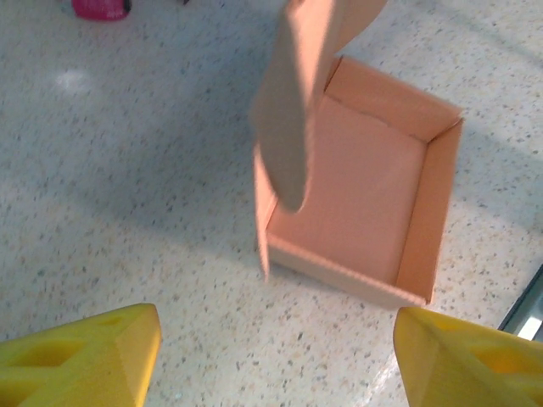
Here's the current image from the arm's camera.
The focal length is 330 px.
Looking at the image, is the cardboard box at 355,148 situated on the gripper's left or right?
right
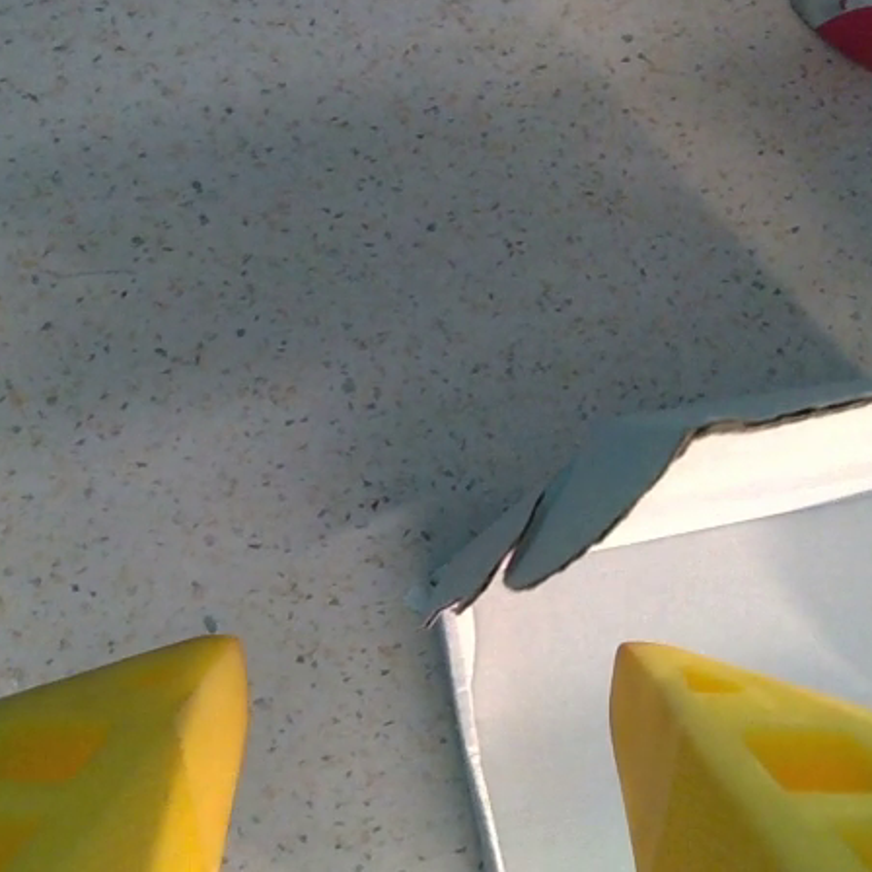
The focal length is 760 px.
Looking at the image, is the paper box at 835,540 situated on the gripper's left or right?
right
